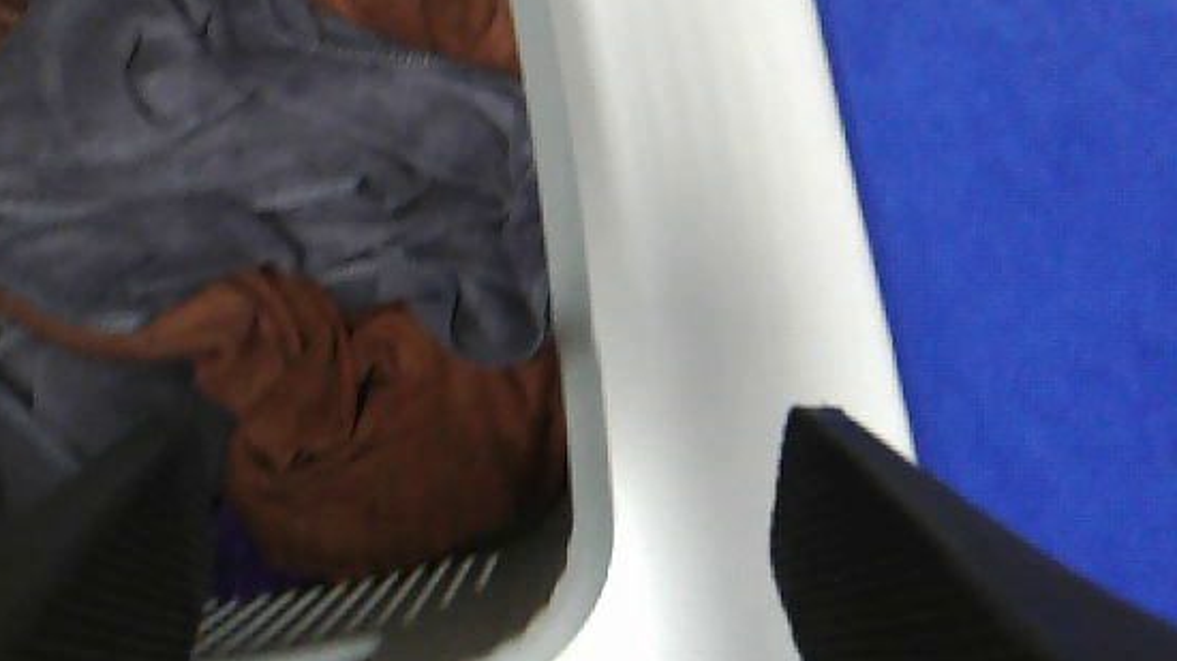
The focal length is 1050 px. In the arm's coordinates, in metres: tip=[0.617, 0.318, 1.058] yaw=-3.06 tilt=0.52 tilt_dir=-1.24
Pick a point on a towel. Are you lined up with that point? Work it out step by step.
Towel: pixel (987, 67)
Where the gripper would land: (551, 419)
Error right in the picture ≈ 0.171 m
Error up in the picture ≈ 0.139 m
Picture right, in the arm's axes = (cos(yaw), sin(yaw)) = (cos(-3.06), sin(-3.06)) = (-0.997, -0.082)
Picture up, in the arm's axes = (-sin(yaw), cos(yaw)) = (0.082, -0.997)
Move = error right × picture right + error up × picture up = 0.171 × (-0.997, -0.082) + 0.139 × (0.082, -0.997) = (-0.159, -0.153) m
New position = tip + move = (0.617, 0.318) + (-0.159, -0.153) = (0.458, 0.165) m
Length of the move = √((-0.159)² + (-0.153)²) = 0.221 m
Lined up (within 0.02 m)? 0.221 ≥ 0.02, so no
